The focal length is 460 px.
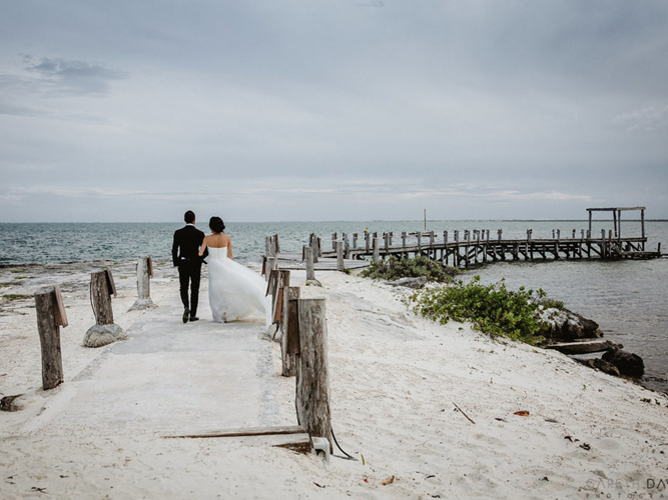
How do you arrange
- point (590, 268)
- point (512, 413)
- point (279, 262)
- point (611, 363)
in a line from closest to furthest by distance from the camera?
point (512, 413) → point (611, 363) → point (279, 262) → point (590, 268)

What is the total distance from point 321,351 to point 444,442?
191 centimetres

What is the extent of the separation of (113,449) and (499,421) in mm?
4144

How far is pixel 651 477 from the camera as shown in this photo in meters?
4.28

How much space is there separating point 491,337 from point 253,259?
26805 mm

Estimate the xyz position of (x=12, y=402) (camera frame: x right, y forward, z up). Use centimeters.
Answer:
(-331, 464, -157)

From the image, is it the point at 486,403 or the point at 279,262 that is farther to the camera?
the point at 279,262

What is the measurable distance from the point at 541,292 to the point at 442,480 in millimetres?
10399

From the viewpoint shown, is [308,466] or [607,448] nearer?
[308,466]

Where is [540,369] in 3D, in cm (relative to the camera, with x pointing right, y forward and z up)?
(385, 870, -224)

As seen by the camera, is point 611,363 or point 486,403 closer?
point 486,403

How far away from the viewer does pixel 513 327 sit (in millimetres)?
11304

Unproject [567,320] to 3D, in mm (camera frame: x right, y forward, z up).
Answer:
(6305, 12616, -1914)

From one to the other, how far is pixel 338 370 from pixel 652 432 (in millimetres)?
3933

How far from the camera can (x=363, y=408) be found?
543 cm

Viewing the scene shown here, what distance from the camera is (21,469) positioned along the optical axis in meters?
3.01

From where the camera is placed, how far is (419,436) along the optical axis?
4811mm

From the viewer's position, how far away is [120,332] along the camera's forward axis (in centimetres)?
732

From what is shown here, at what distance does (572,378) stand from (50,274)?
24.8 m

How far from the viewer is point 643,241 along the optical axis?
41.2 m

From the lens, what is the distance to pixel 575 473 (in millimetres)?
4253

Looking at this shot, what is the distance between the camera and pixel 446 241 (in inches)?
1333

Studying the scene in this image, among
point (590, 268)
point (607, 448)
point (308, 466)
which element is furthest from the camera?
point (590, 268)
